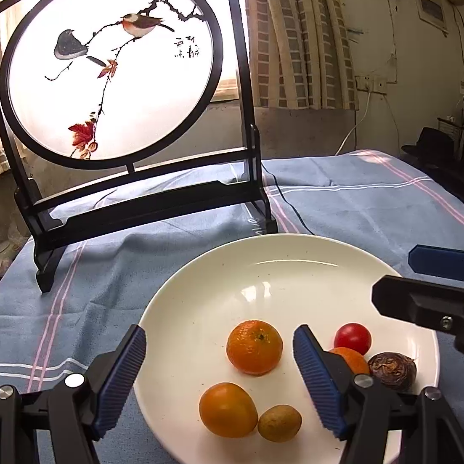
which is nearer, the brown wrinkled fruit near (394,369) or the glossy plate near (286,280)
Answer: It's the brown wrinkled fruit.
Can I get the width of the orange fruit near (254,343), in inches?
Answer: Approximately 1.7 in.
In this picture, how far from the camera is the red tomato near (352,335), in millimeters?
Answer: The depth is 177 mm.
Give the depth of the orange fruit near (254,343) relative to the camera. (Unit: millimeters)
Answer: About 180 mm from the camera.
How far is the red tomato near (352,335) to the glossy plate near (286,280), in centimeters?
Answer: Straight line: 10.2 cm.
